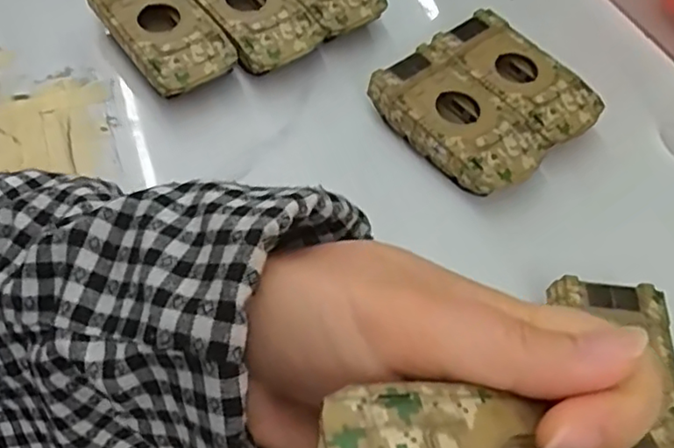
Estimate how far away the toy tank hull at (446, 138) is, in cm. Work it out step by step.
Endpoints: (378, 70), (518, 182)
Actual size ≈ 9.9 cm
Size in pixels = √((518 - 378)² + (182 - 70)²) = 179 px
Focal length ≈ 620 px
Depth = focal length × actual size / size in pixels = 620 × 9.9 / 179 = 34.3 cm
